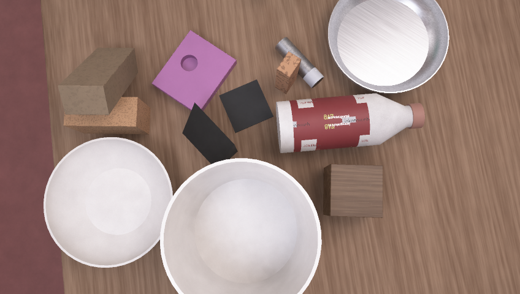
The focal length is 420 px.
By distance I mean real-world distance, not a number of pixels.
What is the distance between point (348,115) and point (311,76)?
Approx. 3.1 inches.
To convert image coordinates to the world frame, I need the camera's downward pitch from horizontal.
Approx. 82 degrees.
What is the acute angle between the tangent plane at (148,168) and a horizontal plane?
Approx. 40 degrees.
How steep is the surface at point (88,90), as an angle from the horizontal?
Approx. 39 degrees.
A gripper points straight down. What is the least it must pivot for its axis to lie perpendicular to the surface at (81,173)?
Approx. 39 degrees.
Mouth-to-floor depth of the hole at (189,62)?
Approx. 0.4 inches.
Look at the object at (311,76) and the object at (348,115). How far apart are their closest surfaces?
Approx. 0.9 inches.
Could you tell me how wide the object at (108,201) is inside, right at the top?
Approx. 5.7 inches.
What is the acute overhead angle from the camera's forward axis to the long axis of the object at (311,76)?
Approx. 38 degrees.
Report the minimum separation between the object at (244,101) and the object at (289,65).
Approx. 0.7 inches.
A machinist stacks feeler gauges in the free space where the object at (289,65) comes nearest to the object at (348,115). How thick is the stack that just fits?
Approx. 0.7 inches.
